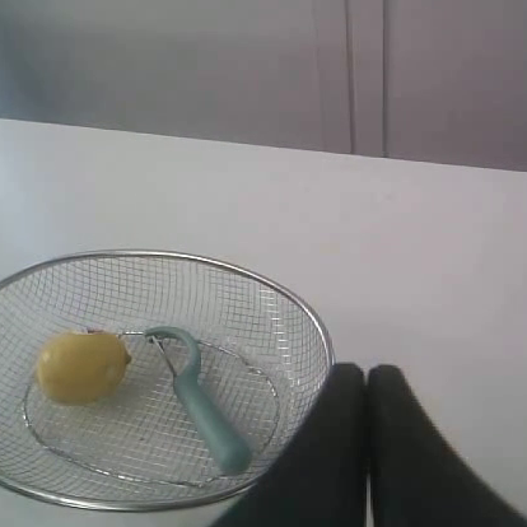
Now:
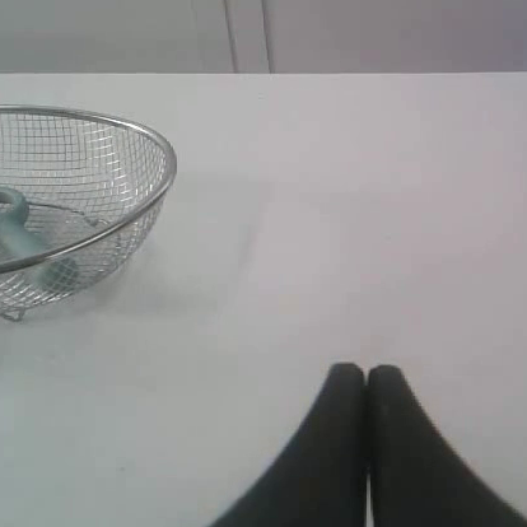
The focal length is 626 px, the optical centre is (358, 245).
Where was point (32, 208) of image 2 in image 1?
[201, 349]
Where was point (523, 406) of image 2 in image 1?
out of view
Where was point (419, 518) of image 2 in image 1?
on the gripper
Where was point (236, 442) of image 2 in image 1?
out of view
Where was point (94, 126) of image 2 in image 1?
[255, 286]
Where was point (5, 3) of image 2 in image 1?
[136, 6]
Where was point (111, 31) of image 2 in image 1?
[233, 39]
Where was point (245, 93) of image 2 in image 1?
[374, 191]
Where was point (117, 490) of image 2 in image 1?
out of view
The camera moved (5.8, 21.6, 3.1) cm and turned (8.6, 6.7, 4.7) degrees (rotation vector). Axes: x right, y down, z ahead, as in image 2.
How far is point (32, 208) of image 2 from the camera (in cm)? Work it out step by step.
In image 1: (201, 349)
Lens distortion: small
With the camera's turn undone = (201, 349) rotated by (-8.6, -6.7, -4.7) degrees = (126, 472)
Shift in y = 472 − 208 = 264 px
Pixels from centre = 472 − 245 = 227 px
Depth = (focal length × move down − pixels from centre × move ahead) ÷ shift = (626 × 21.6 − 227 × 3.1) ÷ 264 = (13521.6 − 703.7) ÷ 264 = 12817.9 ÷ 264 = 48.6 cm
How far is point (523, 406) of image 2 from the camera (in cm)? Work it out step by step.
In image 1: out of view, so can't triangulate
Depth by eye ≈ 32.6 cm
